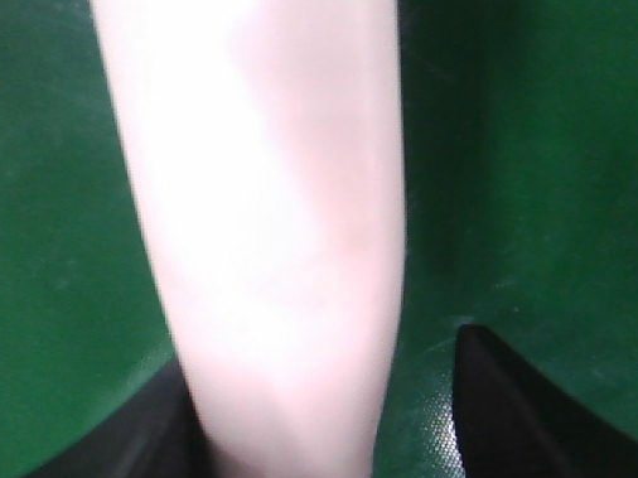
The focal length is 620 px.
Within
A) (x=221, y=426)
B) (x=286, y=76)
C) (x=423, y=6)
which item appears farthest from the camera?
(x=423, y=6)

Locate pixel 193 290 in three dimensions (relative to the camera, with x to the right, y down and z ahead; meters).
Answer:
(-0.018, 0.007, 0.089)

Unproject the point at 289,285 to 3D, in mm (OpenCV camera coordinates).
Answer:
(-4, 6, 86)

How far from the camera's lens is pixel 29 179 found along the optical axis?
5.90 inches

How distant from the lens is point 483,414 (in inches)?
3.95

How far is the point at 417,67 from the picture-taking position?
130mm

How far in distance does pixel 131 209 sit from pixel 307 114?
0.279 feet

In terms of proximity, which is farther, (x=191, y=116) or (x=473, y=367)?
(x=473, y=367)

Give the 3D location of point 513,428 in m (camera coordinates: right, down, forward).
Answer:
(0.028, 0.027, 0.089)

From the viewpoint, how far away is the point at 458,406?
0.114 m

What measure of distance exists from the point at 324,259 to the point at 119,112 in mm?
35

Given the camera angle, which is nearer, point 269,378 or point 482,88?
point 269,378

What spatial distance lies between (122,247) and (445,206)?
0.079 m

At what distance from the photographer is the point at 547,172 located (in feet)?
0.452

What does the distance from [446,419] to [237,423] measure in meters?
0.081

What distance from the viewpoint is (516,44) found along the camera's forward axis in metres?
0.127

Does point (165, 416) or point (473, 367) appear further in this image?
point (473, 367)

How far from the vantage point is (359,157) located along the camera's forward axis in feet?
0.272

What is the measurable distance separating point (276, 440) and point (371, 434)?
17mm

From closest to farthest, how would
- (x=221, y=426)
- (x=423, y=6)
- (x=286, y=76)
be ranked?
(x=286, y=76) < (x=221, y=426) < (x=423, y=6)

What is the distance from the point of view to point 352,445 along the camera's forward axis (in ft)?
0.328

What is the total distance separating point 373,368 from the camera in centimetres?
9.7
